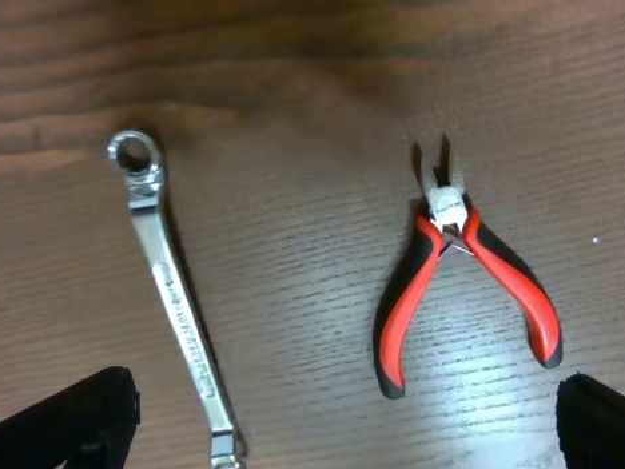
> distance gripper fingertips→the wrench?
12.7 cm
